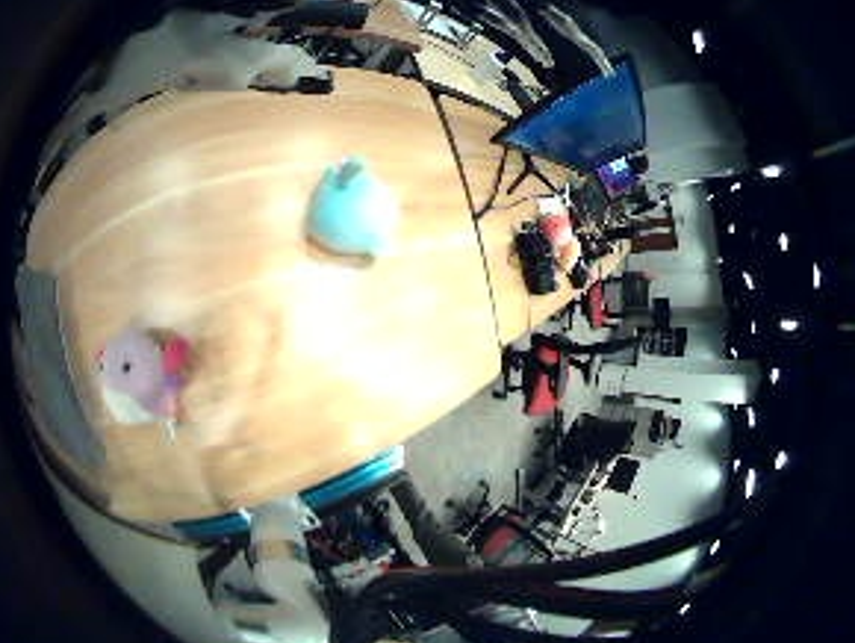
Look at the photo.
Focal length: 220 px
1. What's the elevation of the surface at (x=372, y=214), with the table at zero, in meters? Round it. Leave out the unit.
0.09
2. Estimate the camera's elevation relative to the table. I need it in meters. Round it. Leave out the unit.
0.32
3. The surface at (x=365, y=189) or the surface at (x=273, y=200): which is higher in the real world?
surface at (x=365, y=189)
